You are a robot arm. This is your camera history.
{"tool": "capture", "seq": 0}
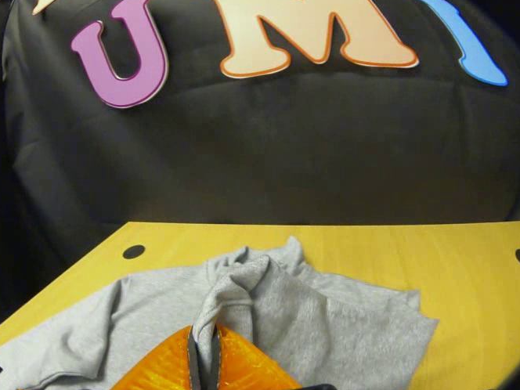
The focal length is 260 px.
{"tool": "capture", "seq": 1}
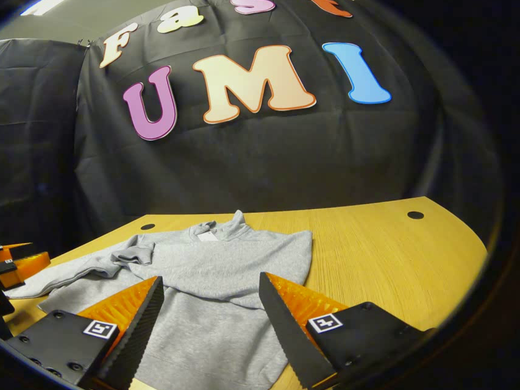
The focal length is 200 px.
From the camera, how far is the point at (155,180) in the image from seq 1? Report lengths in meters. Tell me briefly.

0.680 m.

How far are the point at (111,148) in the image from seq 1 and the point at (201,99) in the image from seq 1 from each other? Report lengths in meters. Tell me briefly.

About 0.491 m.

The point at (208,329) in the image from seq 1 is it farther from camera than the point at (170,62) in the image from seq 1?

No.

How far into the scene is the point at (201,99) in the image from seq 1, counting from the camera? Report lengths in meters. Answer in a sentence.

I'd estimate 0.570 m.

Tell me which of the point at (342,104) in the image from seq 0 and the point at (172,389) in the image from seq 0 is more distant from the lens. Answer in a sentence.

The point at (342,104) in the image from seq 0 is further away.

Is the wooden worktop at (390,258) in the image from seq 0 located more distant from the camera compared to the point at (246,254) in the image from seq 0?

No.

